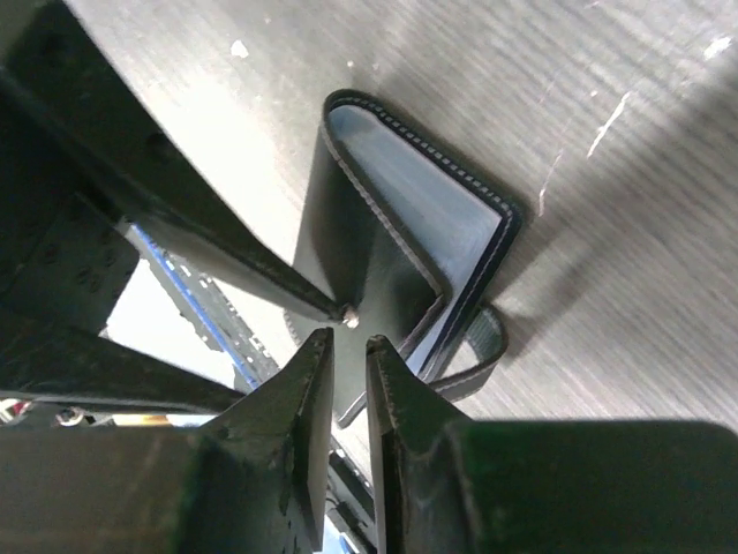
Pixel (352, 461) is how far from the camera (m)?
0.323 meters.
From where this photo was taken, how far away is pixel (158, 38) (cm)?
25.2 centimeters.
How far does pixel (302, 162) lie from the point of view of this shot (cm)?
20.9 centimeters.
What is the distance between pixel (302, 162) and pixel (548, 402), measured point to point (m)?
0.132 meters.
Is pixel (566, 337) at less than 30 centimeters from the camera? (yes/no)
Yes.
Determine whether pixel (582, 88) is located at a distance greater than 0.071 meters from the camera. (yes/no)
Yes.
